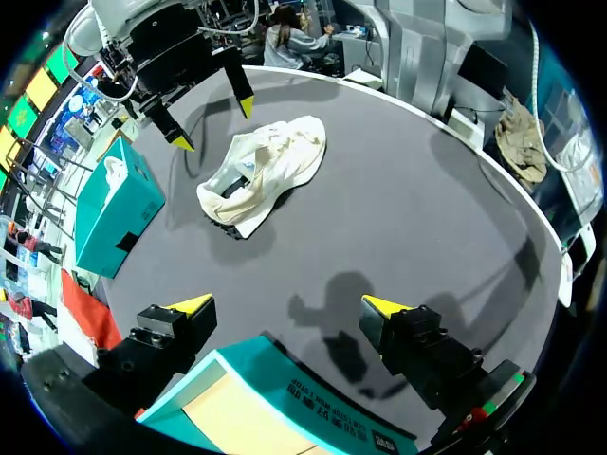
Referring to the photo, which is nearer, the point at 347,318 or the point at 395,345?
the point at 395,345

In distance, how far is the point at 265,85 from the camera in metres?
0.576

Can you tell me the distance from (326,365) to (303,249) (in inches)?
7.59

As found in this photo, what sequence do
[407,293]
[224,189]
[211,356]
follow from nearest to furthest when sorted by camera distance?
[211,356] → [407,293] → [224,189]

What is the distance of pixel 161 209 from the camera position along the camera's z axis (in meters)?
0.431

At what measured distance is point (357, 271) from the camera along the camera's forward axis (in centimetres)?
29.8

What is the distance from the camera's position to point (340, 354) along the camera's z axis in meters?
0.254

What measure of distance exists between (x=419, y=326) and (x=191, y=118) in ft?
2.693

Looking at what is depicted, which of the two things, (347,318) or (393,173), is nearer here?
(347,318)

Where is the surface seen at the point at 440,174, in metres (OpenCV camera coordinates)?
(0.300, -0.109, 0.332)

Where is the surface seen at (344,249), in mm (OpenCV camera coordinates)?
(76, 36, 315)

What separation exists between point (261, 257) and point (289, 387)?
0.213 meters

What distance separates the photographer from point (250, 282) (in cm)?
32.2

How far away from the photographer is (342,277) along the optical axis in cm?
29.9

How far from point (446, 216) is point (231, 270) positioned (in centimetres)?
40.6

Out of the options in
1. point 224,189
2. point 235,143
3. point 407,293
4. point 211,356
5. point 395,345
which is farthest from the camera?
point 224,189

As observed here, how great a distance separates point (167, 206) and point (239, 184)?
239mm

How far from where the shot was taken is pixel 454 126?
2.116ft

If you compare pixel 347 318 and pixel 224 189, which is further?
pixel 224 189

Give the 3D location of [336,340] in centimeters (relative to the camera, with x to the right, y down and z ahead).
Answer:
(5.8, 17.1, 26.3)

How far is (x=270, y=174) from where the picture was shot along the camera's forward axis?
1.015 ft

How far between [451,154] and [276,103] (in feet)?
1.619

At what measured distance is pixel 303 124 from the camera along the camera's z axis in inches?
13.46
